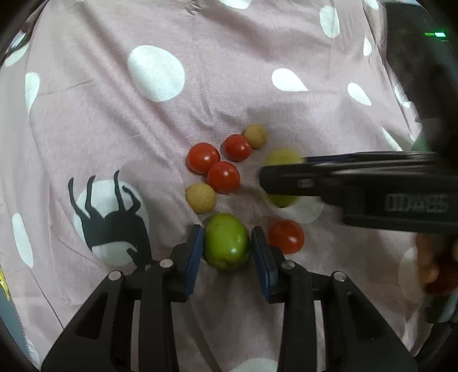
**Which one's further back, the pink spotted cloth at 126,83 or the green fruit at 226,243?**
The pink spotted cloth

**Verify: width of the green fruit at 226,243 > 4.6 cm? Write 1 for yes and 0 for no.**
0

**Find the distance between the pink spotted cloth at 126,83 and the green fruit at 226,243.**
171 mm

